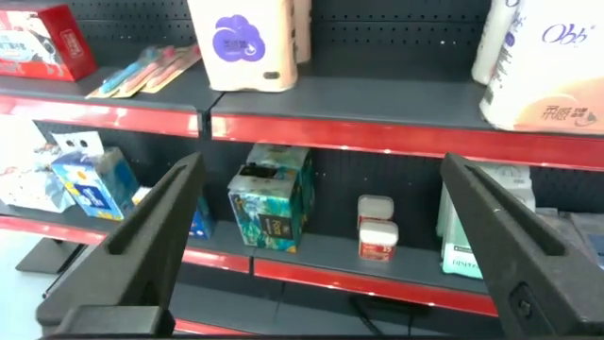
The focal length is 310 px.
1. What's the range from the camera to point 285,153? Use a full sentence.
The depth of point 285,153 is 71.2 cm.
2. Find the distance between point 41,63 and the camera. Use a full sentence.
Along the camera's viewing axis, point 41,63 is 58.1 cm out.
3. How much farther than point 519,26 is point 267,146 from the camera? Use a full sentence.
Depth-wise, point 267,146 exceeds point 519,26 by 39.6 cm.
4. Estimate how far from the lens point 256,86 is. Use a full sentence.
In camera coordinates, point 256,86 has a depth of 51.0 cm.
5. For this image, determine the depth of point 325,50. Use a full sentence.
The camera is separated from point 325,50 by 63.9 cm.
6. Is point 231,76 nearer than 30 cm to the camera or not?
nope
